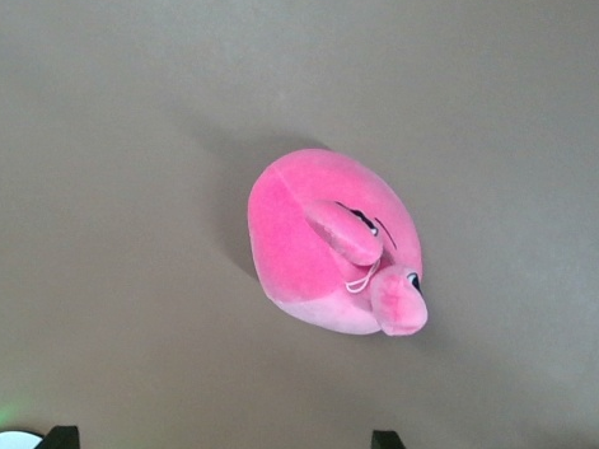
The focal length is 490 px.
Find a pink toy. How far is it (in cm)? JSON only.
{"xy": [333, 233], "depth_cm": 34.3}
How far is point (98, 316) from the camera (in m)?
0.580
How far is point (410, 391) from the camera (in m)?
0.559
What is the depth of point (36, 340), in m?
0.599
